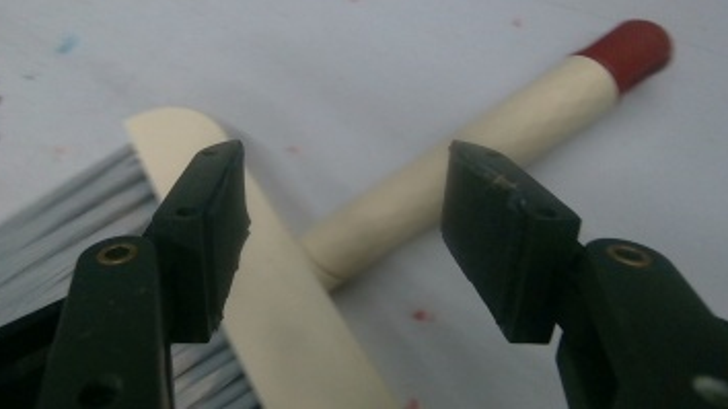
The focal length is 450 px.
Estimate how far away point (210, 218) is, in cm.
7.3
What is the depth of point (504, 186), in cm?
7.9
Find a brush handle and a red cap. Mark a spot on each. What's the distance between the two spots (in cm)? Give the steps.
Brush handle: pixel (572, 95), depth ≈ 15.3 cm
Red cap: pixel (632, 50), depth ≈ 15.9 cm
Gap in the image plane ≈ 3.0 cm
Depth gap = 15.9 - 15.3 = 0.6 cm
Straight-line distance = sqrt(gap in the image plane^2 + depth gap^2) = sqrt(3.0^2 + 0.6^2) = 3.1 cm
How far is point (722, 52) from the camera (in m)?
0.170
